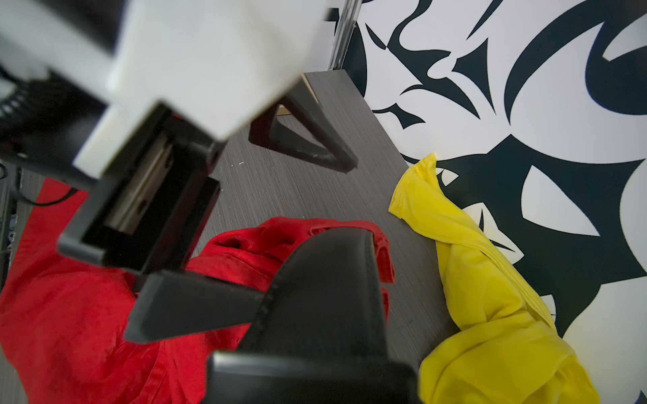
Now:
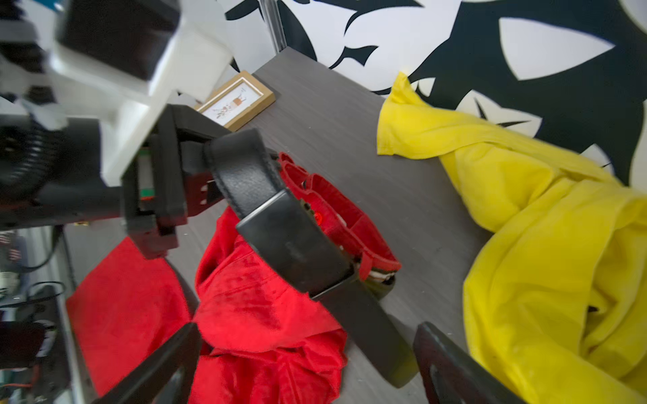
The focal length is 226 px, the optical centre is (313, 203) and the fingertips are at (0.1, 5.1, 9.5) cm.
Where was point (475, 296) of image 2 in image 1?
[425, 378]
